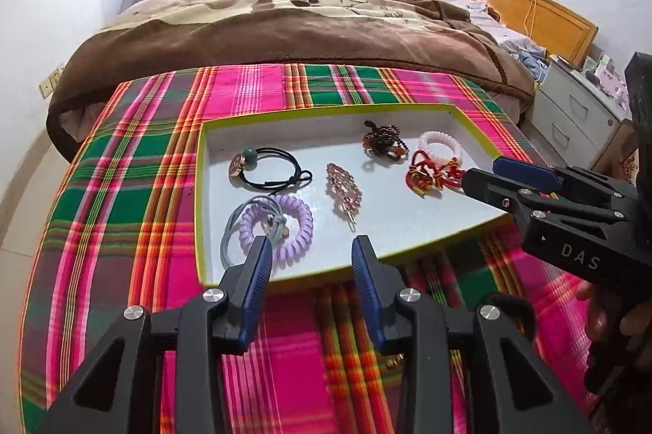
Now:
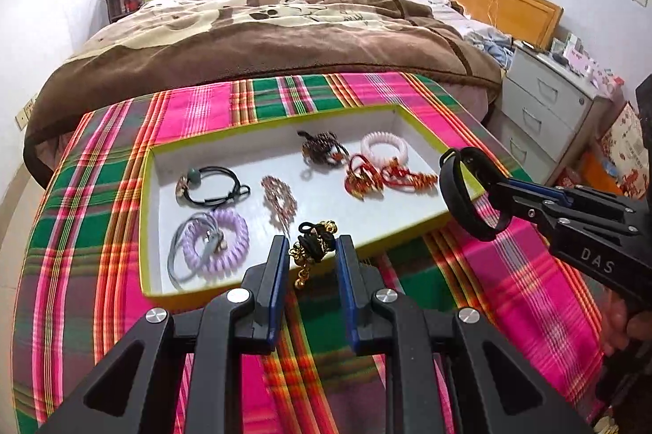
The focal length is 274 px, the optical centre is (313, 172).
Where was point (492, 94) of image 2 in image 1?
[524, 105]
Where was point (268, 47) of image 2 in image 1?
[311, 35]
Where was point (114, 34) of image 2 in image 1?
[150, 8]
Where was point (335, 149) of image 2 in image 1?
[396, 143]
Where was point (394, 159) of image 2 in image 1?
[453, 160]
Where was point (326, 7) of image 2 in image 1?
[367, 1]
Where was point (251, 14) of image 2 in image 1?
[292, 0]
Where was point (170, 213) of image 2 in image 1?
[222, 194]
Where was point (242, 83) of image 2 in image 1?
[293, 66]
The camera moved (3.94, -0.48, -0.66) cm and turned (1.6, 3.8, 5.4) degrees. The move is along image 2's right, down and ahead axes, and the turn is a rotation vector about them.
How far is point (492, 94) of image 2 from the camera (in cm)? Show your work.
Match in image 1: (524, 105)
Lens distortion: too large to triangulate
Depth ≈ 89.1 cm
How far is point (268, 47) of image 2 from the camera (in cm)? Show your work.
Match in image 1: (311, 35)
Lens distortion: too large to triangulate
Depth ≈ 67.9 cm
